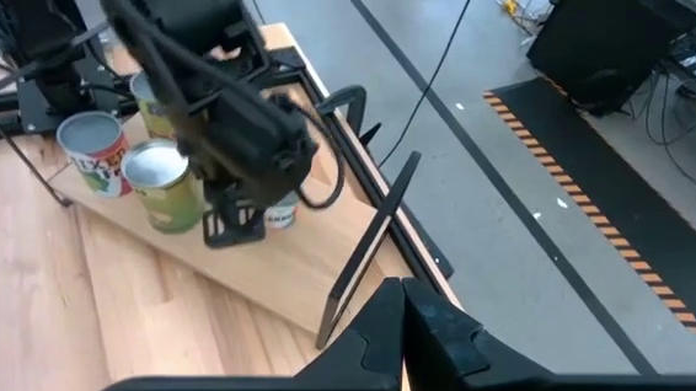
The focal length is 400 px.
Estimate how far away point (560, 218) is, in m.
1.847
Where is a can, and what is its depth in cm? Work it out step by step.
Position in the image: (90, 134)
Opposite edges: (78, 169), (124, 136)
Apparent span = √((124 − 78)² + (169 − 136)²) = 57 px
Real span ≈ 6.4 cm
Distance = focal length × real span ÷ apparent span = 400 × 6.4 ÷ 57 = 44.9 cm
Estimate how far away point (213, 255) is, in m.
0.492
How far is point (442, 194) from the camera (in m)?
1.807
